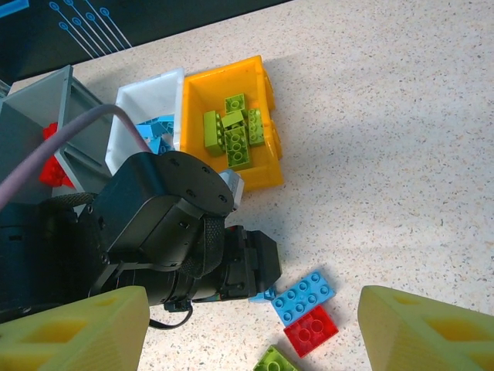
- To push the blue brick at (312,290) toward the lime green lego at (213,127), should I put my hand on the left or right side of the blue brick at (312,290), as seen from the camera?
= right
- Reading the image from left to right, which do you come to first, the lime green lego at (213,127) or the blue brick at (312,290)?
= the lime green lego
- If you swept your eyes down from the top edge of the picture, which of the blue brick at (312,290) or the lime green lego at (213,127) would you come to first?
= the lime green lego
